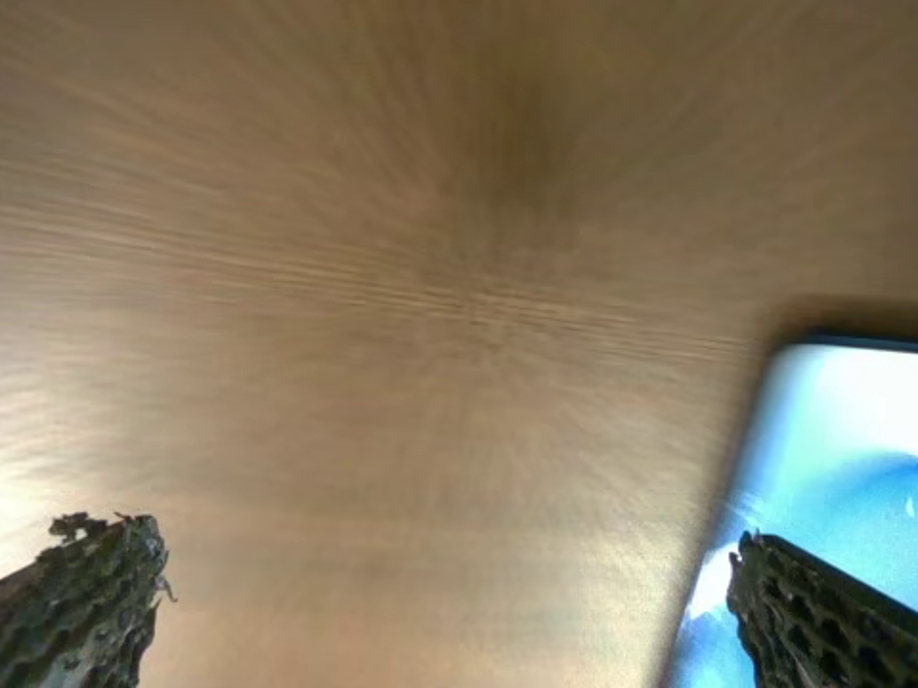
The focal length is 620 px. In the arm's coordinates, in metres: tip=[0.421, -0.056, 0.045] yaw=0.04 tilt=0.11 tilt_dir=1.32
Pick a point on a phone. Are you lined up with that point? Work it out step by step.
Phone: at (905, 467)
Going straight down, the gripper lands at: (447, 409)
Offset right in the picture ≈ 0.110 m
Offset up in the picture ≈ -0.013 m
Picture right, in the arm's axes = (cos(yaw), sin(yaw)) = (cos(0.04), sin(0.04)) = (0.999, 0.040)
Picture up, in the arm's axes = (-sin(yaw), cos(yaw)) = (-0.040, 0.999)
Move = offset right * picture right + offset up * picture up = 0.110 * (0.999, 0.040) + (-0.013) * (-0.040, 0.999) = (0.110, -0.009) m
Target = tip + move = (0.421, -0.056) + (0.110, -0.009) = (0.531, -0.065) m
Length of the move = sqrt(0.110^2 + (-0.009)^2) = 0.110 m
Lined up (within 0.02 m)? 0.110 >= 0.02, so no
